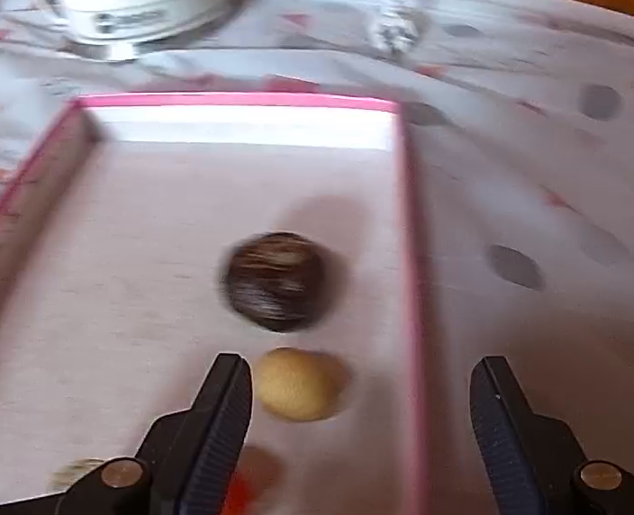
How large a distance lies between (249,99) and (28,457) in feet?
0.68

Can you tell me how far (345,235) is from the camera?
251 millimetres

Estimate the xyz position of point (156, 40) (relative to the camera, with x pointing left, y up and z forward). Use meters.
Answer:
(0.127, 0.166, 0.394)

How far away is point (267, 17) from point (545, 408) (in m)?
0.37

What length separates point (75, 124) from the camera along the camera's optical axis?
287mm

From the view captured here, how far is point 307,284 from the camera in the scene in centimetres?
20.8

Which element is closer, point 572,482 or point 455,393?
point 572,482

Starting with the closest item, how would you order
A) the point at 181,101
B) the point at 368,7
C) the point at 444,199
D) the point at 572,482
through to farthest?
1. the point at 572,482
2. the point at 444,199
3. the point at 181,101
4. the point at 368,7

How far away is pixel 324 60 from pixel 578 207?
0.587 ft

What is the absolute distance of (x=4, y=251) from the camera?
0.23m

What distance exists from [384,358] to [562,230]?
0.394 feet

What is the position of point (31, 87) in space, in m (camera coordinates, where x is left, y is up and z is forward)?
(0.212, 0.120, 0.354)

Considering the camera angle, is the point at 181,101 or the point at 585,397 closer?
the point at 585,397

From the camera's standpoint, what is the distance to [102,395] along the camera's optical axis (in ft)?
0.64

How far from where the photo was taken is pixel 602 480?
0.232 feet

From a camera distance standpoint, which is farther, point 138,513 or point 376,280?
point 376,280

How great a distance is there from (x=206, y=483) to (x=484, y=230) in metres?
0.20

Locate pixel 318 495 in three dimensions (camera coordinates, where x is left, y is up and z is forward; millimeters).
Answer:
(1, -78, 170)

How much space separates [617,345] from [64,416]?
22.5 cm

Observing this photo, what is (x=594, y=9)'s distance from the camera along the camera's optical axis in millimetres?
416

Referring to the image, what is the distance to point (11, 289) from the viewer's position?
227 millimetres

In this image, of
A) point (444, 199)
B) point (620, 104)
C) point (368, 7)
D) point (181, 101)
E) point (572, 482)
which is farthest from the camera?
point (368, 7)

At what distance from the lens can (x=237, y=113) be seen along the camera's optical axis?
291mm
